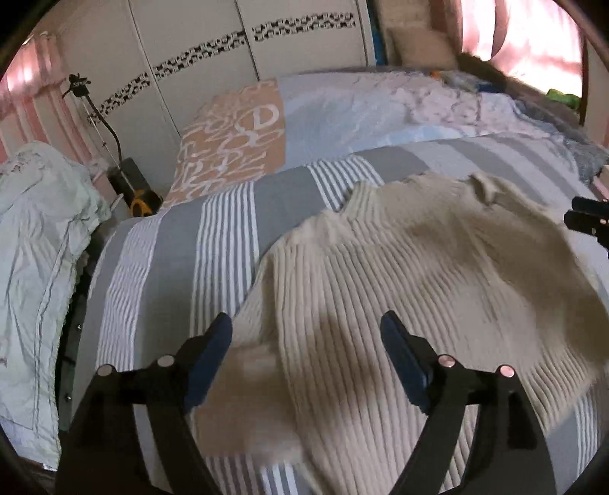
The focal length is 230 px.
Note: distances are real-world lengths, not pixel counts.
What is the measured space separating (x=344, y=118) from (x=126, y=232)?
807mm

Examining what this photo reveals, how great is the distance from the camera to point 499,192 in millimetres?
220

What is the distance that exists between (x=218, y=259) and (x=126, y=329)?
15.9cm

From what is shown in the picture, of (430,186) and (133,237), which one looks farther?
(133,237)

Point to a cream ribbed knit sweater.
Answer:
[418,289]

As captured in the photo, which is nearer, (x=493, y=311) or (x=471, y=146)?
(x=493, y=311)

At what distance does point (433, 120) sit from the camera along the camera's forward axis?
0.681 m

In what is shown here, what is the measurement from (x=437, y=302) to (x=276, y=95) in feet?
4.266

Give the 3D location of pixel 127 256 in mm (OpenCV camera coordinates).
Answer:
(-298, 10, 310)

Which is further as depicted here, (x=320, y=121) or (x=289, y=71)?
(x=289, y=71)

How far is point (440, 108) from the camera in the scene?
0.773m

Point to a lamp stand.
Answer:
(110, 137)

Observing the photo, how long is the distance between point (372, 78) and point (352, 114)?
0.895 metres

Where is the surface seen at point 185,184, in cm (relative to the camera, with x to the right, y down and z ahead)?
(-48.2, -26.7, 83.1)

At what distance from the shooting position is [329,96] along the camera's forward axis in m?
0.915

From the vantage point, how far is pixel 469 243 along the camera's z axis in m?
0.202

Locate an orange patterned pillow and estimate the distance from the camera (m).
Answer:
[236, 140], 0.941 m

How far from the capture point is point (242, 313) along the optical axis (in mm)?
207

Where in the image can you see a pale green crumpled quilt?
[34, 243]

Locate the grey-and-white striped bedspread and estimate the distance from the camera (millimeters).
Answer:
[213, 243], 282 millimeters

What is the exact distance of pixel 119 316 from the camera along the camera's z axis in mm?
234

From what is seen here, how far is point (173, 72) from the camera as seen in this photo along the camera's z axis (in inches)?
55.39
